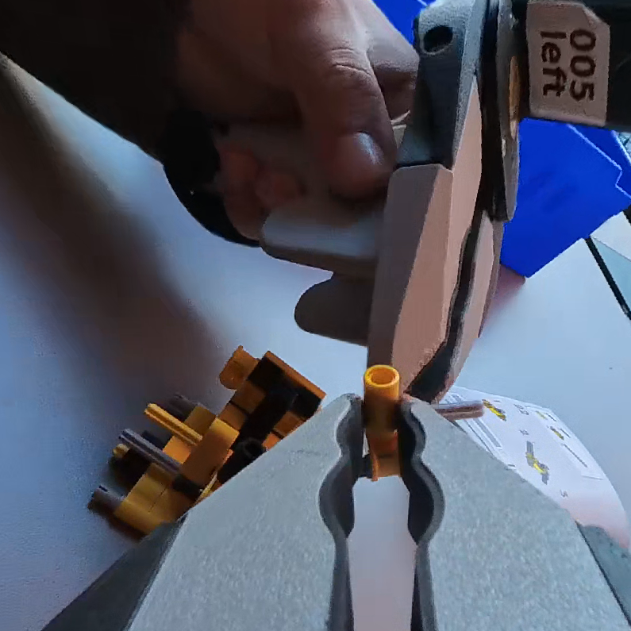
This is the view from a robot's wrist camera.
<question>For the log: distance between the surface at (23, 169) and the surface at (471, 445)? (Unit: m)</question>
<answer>0.228 m</answer>
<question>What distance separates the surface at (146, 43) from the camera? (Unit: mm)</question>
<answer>245 mm</answer>
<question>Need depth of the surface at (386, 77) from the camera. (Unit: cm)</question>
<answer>23.2 cm</answer>
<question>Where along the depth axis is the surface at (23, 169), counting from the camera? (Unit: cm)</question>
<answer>27.7 cm</answer>
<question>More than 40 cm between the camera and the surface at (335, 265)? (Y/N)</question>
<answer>N</answer>
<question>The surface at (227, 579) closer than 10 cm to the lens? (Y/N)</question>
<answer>Y</answer>
